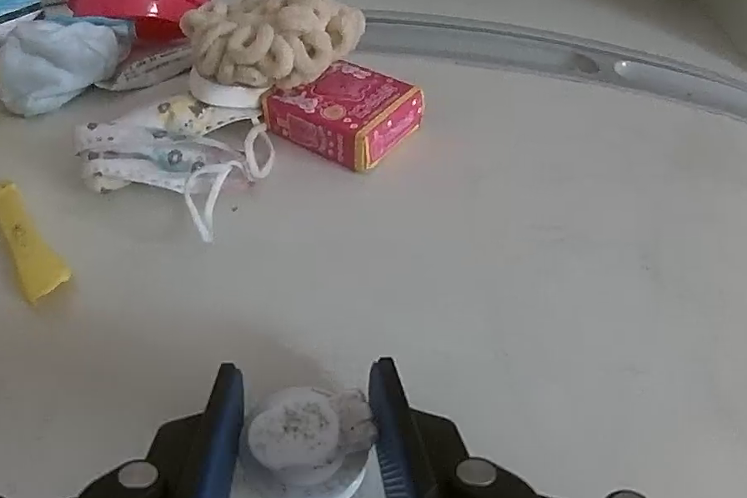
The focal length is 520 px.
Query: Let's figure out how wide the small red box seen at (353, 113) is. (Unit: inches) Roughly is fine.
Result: That'd be about 2 inches.
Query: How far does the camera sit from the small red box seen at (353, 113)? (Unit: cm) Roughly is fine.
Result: 18 centimetres from the camera.
